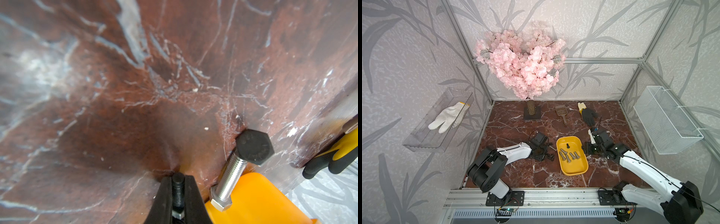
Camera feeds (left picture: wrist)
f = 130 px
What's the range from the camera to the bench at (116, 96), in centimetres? The depth is 5.0 centimetres.
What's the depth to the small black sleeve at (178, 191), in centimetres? Roughly 8.9 centimetres from the viewpoint.
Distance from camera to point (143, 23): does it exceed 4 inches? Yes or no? No.
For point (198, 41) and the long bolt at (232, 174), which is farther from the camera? The long bolt at (232, 174) is farther.
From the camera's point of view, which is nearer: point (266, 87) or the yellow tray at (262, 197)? Point (266, 87) is nearer the lens.
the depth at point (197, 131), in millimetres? 81 millimetres, roughly.
